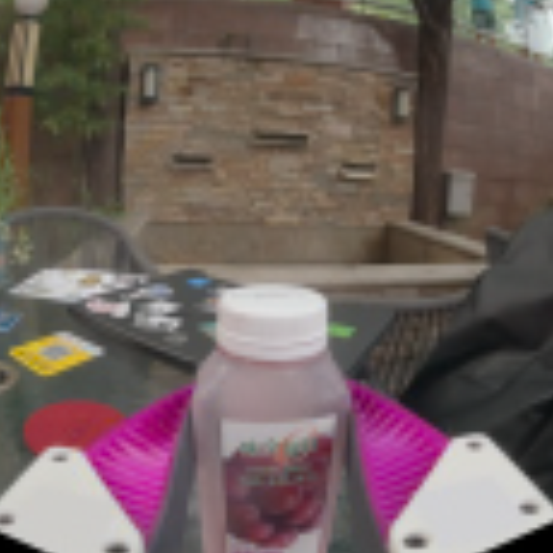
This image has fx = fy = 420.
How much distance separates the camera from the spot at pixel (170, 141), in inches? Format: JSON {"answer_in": 119.0}
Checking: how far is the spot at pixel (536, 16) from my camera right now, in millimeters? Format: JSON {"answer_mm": 3439}
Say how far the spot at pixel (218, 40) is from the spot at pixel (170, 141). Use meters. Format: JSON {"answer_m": 0.903}
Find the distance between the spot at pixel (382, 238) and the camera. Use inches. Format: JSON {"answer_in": 144.4}
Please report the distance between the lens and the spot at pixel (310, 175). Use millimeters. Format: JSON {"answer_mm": 3358}
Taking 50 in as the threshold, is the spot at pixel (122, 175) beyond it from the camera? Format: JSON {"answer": true}
